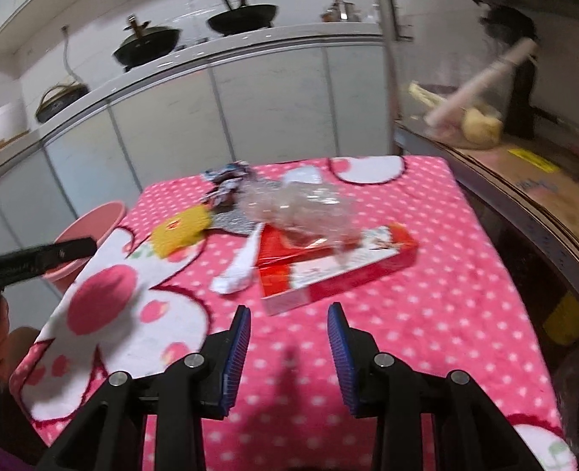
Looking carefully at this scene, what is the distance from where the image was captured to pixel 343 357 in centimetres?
8.4

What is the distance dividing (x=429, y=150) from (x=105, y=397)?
478mm

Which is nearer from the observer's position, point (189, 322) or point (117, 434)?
point (117, 434)

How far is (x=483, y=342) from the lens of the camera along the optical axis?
13.9 cm

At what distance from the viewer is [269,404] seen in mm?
142

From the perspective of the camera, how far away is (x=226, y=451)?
11.6 centimetres

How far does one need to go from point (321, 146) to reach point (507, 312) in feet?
2.992

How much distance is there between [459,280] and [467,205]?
0.119 m

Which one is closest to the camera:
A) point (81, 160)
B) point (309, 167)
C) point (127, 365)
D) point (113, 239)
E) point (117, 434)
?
point (117, 434)

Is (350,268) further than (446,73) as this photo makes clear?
No

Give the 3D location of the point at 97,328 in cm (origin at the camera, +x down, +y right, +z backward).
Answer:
(9.6, -20.3, -20.7)

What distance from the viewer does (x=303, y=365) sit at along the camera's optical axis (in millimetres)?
162

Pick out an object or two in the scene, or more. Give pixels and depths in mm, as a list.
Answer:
- red box (330,269): 198 mm

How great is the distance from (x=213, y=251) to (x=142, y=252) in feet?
0.358

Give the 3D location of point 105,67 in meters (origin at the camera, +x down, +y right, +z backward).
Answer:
(-0.949, -1.022, -0.956)

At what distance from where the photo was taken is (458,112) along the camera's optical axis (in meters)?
0.339

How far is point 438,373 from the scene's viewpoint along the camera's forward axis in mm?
134

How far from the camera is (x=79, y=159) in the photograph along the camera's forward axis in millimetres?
759
